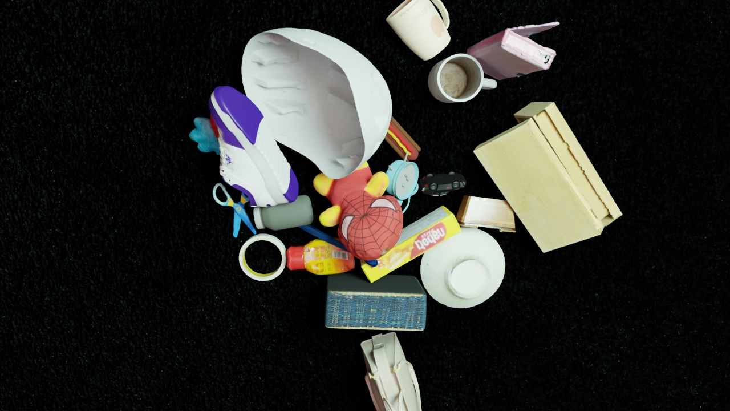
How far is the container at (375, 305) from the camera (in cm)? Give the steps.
Edges: (325, 301), (426, 303)
Actual size across the view: about 19.5 cm
Size in pixels = sqrt((426 - 325)^2 + (303 - 301)^2) = 101 px
Focal length: about 520 px
Distance = focal length * actual size / size in pixels = 520 * 19.5 / 101 = 100.4 cm
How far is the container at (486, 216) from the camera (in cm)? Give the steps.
Edges: (456, 214), (515, 221)
Actual size across the view: about 11.7 cm
Size in pixels = sqrt((515 - 456)^2 + (221 - 214)^2) = 59 px
Distance = focal length * actual size / size in pixels = 520 * 11.7 / 59 = 103.1 cm
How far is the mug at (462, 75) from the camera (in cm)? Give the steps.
Edges: (427, 82), (497, 82)
Actual size across the view: about 12.9 cm
Size in pixels = 497 - 427 = 70 px
Distance = focal length * actual size / size in pixels = 520 * 12.9 / 70 = 95.8 cm
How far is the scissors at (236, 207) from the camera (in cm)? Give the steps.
Edges: (217, 183), (255, 234)
Actual size across the view: about 12.6 cm
Size in pixels = sqrt((255 - 217)^2 + (234 - 183)^2) = 64 px
Distance = focal length * actual size / size in pixels = 520 * 12.6 / 64 = 102.4 cm
